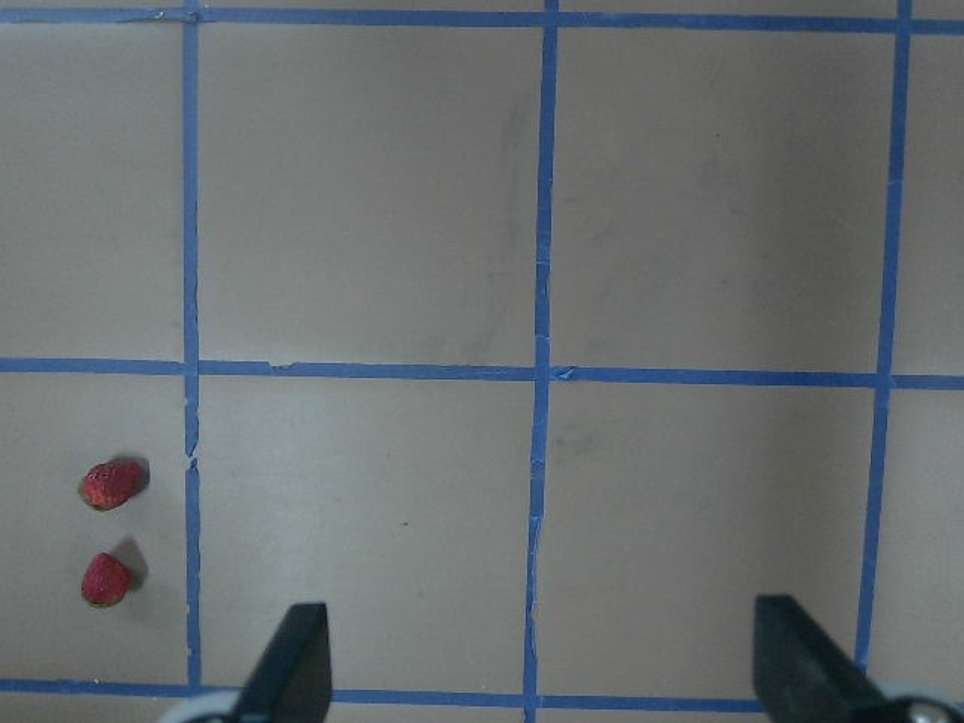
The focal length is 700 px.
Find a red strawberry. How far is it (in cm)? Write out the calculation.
Pixel: (106, 586)
Edges: (87, 569), (123, 596)
Size in the image = sqrt((123 - 87)**2 + (596 - 569)**2) = 45 px
Physical size ~ 3.0 cm
Depth = focal length * physical size / size in the image = 700 * 3.0 / 45 = 46.7 cm
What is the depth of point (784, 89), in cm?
46.0
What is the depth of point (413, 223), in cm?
47.1
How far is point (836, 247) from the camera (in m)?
0.47
